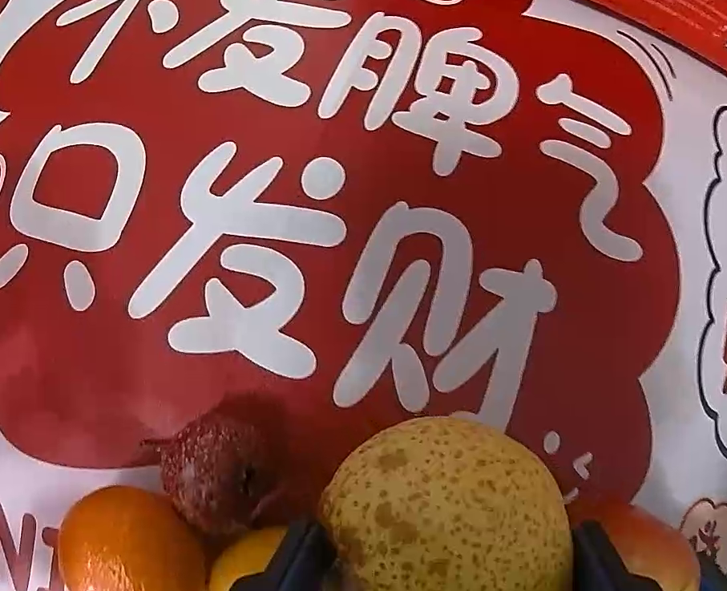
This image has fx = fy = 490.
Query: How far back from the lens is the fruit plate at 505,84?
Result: No fruit plate in view, so I can't say.
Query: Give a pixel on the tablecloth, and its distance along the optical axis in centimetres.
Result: 684,248, 19.4 cm
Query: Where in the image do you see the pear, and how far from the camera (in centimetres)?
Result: 447,561, 8.4 cm
